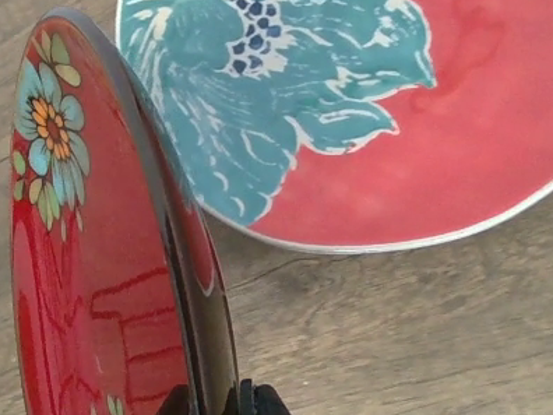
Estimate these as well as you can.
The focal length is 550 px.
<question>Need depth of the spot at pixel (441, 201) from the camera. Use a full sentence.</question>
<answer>The spot at pixel (441, 201) lies at roughly 0.207 meters from the camera.</answer>
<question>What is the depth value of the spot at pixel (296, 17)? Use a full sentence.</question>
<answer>In camera coordinates, the spot at pixel (296, 17) has a depth of 0.250 meters.</answer>
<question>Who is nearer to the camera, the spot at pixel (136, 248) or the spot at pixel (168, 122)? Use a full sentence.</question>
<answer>The nearer to the camera, of the spot at pixel (136, 248) and the spot at pixel (168, 122), is the spot at pixel (136, 248).</answer>
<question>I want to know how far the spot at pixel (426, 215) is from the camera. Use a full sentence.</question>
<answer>From the lens, the spot at pixel (426, 215) is about 0.205 meters away.</answer>
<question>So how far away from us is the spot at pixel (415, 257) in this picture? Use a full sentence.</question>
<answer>The estimated depth of the spot at pixel (415, 257) from the camera is 0.252 meters.</answer>
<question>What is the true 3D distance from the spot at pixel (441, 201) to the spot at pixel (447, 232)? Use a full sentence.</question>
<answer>The straight-line distance between the spot at pixel (441, 201) and the spot at pixel (447, 232) is 0.014 meters.</answer>
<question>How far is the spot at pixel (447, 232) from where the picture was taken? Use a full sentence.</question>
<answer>The z-distance from the camera to the spot at pixel (447, 232) is 0.198 meters.</answer>
